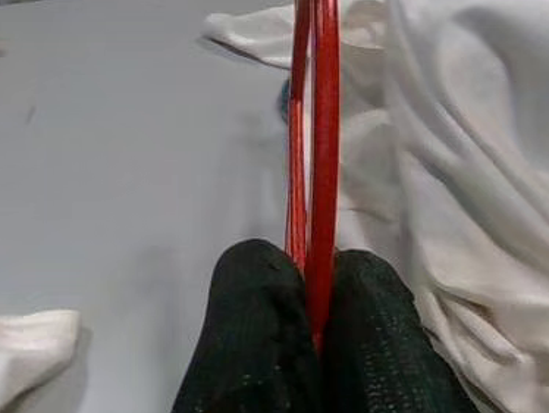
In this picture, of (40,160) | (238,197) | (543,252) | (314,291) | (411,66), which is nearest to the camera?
(314,291)

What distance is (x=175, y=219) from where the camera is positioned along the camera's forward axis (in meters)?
0.30

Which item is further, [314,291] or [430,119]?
[430,119]

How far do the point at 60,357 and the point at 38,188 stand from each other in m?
0.14

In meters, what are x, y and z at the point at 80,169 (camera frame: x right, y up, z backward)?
(-0.115, 0.021, -0.348)

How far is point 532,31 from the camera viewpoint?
197mm

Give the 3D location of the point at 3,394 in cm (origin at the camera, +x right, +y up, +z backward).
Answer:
(-9.1, -6.4, -19.6)

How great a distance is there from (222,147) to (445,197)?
17.3cm

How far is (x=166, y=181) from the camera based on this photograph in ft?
1.09

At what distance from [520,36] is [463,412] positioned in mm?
170

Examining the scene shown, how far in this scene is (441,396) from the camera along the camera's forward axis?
0.06 m

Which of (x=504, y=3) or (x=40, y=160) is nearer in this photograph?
(x=504, y=3)

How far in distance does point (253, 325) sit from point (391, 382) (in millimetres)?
17

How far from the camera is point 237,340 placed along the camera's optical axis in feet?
0.22

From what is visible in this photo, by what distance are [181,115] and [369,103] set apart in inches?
5.06

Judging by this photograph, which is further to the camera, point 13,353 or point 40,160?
point 40,160

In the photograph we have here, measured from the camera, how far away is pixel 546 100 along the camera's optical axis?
201mm

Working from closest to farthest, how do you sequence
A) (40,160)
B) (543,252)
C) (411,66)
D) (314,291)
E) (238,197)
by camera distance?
(314,291) < (543,252) < (411,66) < (238,197) < (40,160)

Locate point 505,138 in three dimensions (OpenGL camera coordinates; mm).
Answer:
(80, 23, -207)

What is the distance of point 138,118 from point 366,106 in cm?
15.4

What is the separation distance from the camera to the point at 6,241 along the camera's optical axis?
0.30 metres

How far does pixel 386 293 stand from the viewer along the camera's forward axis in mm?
77

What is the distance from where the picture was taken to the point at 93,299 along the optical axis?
0.26 m
